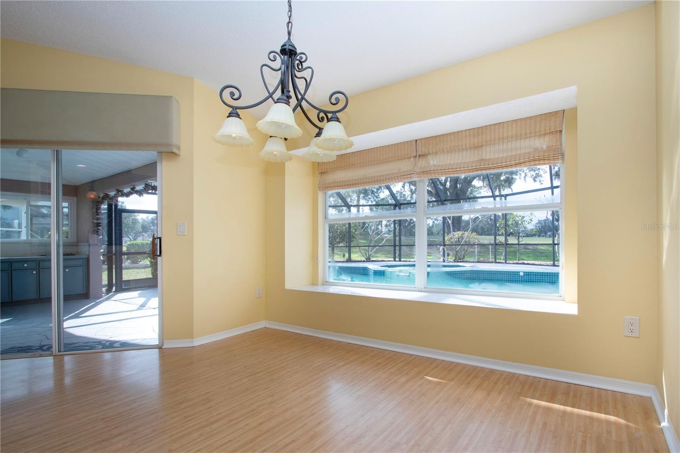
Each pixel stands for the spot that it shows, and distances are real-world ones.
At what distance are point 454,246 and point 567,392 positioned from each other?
1.60 meters

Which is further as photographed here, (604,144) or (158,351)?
(158,351)

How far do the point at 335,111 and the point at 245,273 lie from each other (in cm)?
271

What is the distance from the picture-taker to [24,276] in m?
3.16

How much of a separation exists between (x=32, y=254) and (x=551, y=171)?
490 centimetres

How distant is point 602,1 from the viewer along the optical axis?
224 cm

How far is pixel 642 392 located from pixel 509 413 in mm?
970

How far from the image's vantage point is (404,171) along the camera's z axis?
150 inches

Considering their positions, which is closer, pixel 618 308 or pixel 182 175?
pixel 618 308

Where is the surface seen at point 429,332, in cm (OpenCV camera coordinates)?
(83, 98, 312)

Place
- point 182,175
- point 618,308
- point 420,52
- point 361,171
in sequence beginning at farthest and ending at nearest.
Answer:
point 361,171, point 182,175, point 420,52, point 618,308

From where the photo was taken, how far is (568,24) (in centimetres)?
246

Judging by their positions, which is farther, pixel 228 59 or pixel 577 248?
pixel 228 59

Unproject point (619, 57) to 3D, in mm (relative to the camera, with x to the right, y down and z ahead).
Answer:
(1931, -1167, 2330)

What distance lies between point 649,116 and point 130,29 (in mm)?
3917

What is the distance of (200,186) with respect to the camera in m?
3.57

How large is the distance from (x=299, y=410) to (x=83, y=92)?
3.39 m

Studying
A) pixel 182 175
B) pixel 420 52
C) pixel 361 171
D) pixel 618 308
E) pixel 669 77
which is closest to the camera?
pixel 669 77

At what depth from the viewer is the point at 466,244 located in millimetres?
3518

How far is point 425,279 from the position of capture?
3.75 meters

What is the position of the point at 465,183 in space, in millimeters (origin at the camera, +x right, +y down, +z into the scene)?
(1311, -448, 3533)

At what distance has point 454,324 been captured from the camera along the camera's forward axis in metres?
2.98

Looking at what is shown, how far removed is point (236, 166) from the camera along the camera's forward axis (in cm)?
396
